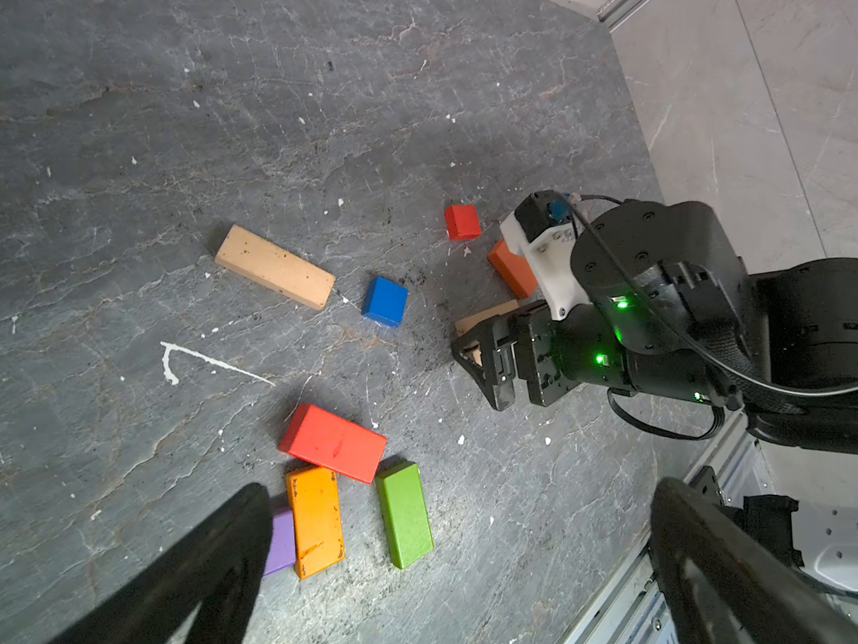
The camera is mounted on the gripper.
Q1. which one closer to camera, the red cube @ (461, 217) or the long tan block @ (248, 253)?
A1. The long tan block

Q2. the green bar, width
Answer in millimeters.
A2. 32 mm

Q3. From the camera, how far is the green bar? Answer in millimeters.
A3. 290 mm

